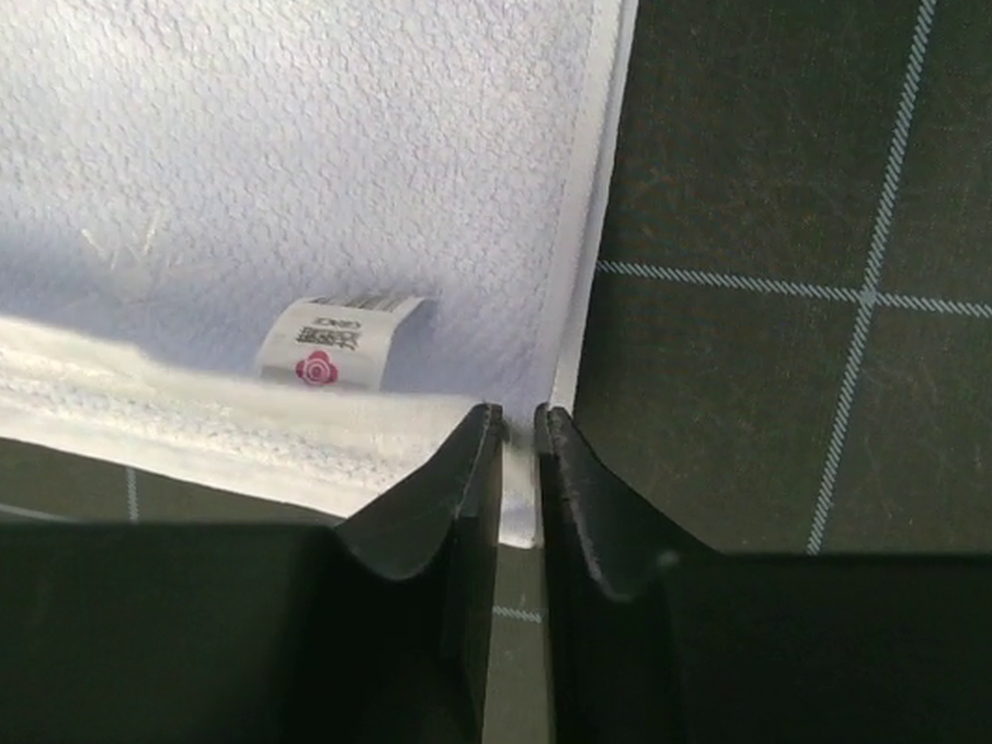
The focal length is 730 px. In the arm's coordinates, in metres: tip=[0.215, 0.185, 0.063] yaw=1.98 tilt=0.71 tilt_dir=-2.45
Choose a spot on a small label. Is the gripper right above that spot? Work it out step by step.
Small label: at (330, 341)
Where the gripper would land: (560, 373)
Offset right in the image ≈ -0.054 m
Offset up in the image ≈ 0.010 m
Image right, in the arm's axes = (cos(yaw), sin(yaw)) = (cos(1.98), sin(1.98)) = (-0.398, 0.917)
Image up, in the arm's axes = (-sin(yaw), cos(yaw)) = (-0.917, -0.398)
Move = offset right × image right + offset up × image up = -0.054 × (-0.398, 0.917) + 0.010 × (-0.917, -0.398) = (0.012, -0.053) m
New position = tip + move = (0.215, 0.185) + (0.012, -0.053) = (0.227, 0.132) m
Distance to move = √(0.012² + (-0.053)²) = 0.054 m
Lined up (within 0.02 m)? 0.054 ≥ 0.02, so no
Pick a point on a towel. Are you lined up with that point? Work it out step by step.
Towel: at (218, 108)
Where the gripper would land: (560, 373)
Offset right in the image ≈ -0.096 m
Offset up in the image ≈ 0.069 m
Image right, in the arm's axes = (cos(yaw), sin(yaw)) = (cos(1.98), sin(1.98)) = (-0.398, 0.917)
Image up, in the arm's axes = (-sin(yaw), cos(yaw)) = (-0.917, -0.398)
Move = offset right × image right + offset up × image up = -0.096 × (-0.398, 0.917) + 0.069 × (-0.917, -0.398) = (-0.025, -0.115) m
New position = tip + move = (0.215, 0.185) + (-0.025, -0.115) = (0.190, 0.070) m
Distance to move = √((-0.025)² + (-0.115)²) = 0.118 m
Lined up (within 0.02 m)? 0.118 ≥ 0.02, so no
